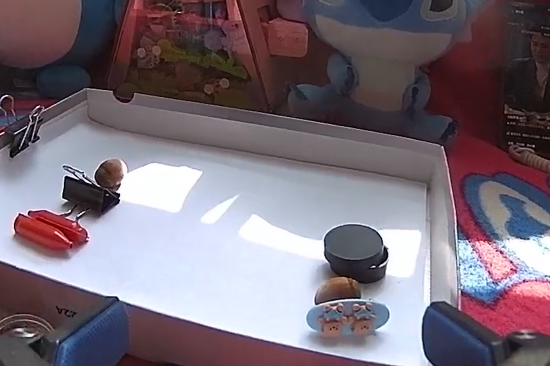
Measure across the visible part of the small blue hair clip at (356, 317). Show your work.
True size ≈ 4.0 cm
Endpoints: (306, 317), (388, 317)
Size in pixels = 388 − 306 = 82 px
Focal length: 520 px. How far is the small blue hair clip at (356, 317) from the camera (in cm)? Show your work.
Distance from the camera = focal length × true size / size in pixels = 520 × 4.0 / 82 = 25.4 cm
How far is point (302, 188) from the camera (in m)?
0.36
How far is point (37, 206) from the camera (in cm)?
30.7
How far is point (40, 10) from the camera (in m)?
0.46
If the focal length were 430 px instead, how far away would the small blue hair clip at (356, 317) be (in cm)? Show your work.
Distance from the camera = focal length × true size / size in pixels = 430 × 4.0 / 82 = 21.0 cm
